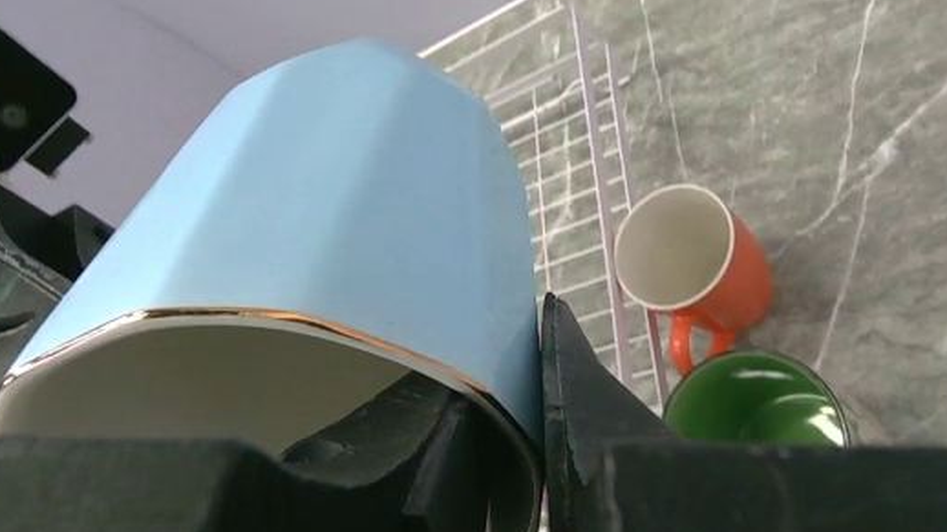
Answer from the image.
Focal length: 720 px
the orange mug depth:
49 cm.
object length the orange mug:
11 cm.
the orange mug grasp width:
8 cm.
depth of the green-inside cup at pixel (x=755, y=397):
44 cm.
